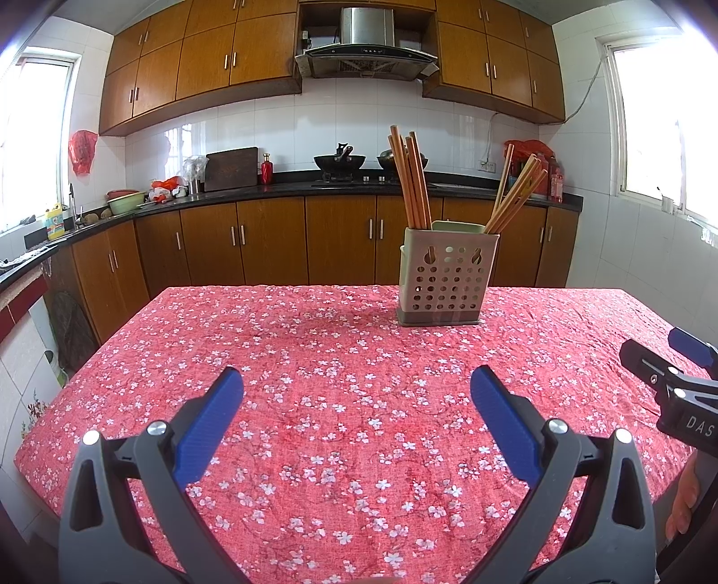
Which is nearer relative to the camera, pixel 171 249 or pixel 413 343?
pixel 413 343

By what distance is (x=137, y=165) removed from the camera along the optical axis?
1.603m

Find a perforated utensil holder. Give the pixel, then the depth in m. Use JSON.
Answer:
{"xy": [442, 281], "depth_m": 0.371}

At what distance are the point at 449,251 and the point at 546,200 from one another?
1808 mm

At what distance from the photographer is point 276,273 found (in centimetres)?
153.0

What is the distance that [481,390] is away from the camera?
10.1 cm

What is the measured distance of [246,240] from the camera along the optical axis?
4.693 feet

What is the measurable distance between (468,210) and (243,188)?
144.2 centimetres

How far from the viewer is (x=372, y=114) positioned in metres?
1.689

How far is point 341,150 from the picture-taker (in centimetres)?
146.2

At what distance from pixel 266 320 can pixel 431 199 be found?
1289 millimetres

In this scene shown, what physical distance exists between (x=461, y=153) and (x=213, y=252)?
1892 millimetres

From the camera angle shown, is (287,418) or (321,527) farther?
(287,418)

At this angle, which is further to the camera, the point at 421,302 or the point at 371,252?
the point at 371,252

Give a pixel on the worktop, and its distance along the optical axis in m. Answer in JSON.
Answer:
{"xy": [314, 404], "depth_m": 0.258}

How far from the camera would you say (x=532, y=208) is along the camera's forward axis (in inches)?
58.13

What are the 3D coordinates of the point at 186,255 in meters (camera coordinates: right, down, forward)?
(-1.036, -0.226, 1.424)

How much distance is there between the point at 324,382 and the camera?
0.289m

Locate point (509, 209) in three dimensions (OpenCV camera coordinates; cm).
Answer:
(19.5, -10.9, 30.6)
